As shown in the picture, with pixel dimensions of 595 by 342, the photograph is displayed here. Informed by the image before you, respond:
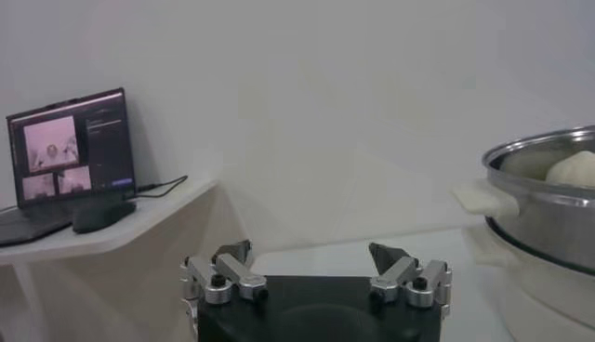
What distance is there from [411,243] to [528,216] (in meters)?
0.375

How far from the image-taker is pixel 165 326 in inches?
33.83

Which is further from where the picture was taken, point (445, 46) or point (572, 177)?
point (445, 46)

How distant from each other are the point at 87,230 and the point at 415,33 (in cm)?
68.5

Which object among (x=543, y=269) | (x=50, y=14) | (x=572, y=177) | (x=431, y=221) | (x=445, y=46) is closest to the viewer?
(x=543, y=269)

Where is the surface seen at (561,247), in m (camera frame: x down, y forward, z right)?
(0.065, 0.262, 0.227)

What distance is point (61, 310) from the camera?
91.4 centimetres

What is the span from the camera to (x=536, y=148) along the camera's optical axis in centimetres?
41.1

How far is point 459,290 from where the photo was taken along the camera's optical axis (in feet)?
1.562

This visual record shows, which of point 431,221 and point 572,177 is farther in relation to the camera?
point 431,221

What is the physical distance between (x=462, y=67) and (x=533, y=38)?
0.433ft

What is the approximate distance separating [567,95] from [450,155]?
0.236 meters

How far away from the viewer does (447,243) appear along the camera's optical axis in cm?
61.2

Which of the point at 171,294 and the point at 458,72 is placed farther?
the point at 171,294

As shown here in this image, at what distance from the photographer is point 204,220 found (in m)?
0.771

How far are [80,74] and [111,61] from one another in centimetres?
9.5

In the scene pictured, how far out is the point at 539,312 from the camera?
0.999 ft

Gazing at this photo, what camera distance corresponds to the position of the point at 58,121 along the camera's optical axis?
744 millimetres

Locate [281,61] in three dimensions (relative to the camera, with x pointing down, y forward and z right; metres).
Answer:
(-0.241, 0.667, -0.039)

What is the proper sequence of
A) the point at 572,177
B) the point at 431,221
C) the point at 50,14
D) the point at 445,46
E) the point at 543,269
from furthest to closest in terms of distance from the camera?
the point at 50,14, the point at 431,221, the point at 445,46, the point at 572,177, the point at 543,269

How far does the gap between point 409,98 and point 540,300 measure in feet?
1.442

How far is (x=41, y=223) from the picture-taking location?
53.9 centimetres

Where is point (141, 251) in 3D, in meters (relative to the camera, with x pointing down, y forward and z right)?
(0.213, 0.821, -0.425)
